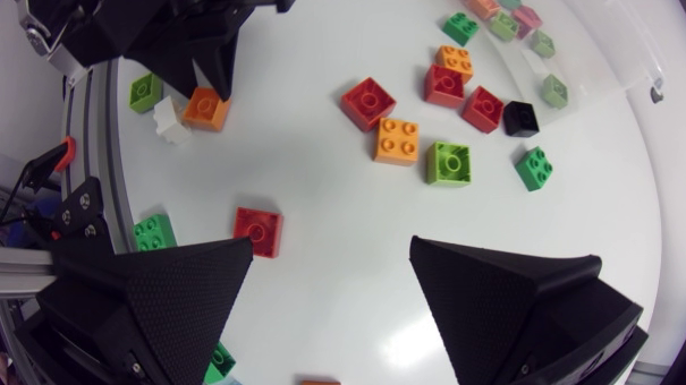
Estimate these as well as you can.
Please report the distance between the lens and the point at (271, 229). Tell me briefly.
Roughly 181 mm from the viewpoint.
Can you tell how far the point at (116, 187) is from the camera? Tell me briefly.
Roughly 175 mm.
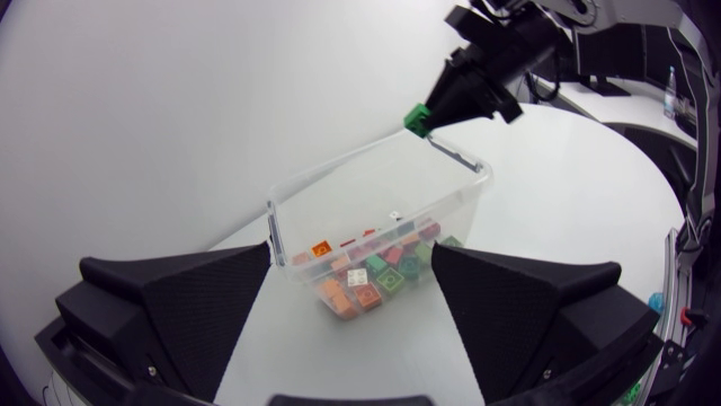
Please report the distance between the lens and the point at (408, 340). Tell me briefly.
Roughly 306 mm from the viewpoint.
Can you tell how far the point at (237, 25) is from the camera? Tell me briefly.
Roughly 453 mm.
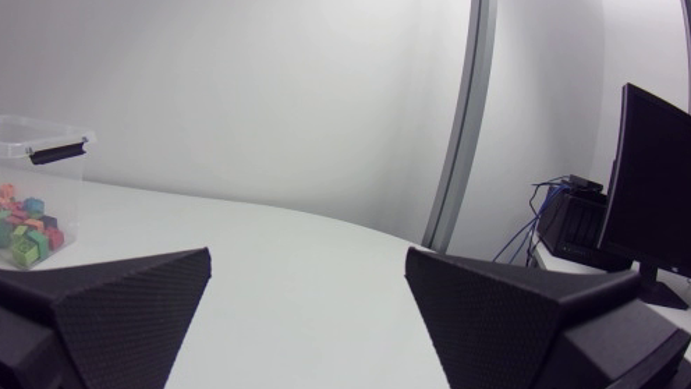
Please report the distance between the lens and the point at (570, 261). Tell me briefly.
Roughly 804 mm from the viewpoint.
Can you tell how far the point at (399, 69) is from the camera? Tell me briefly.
Roughly 841 mm.
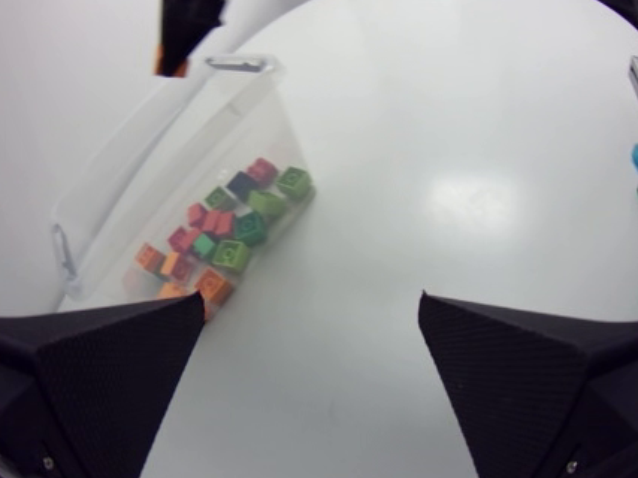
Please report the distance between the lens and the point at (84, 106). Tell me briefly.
Roughly 503 mm from the viewpoint.
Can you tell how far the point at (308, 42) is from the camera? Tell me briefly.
Roughly 641 mm.
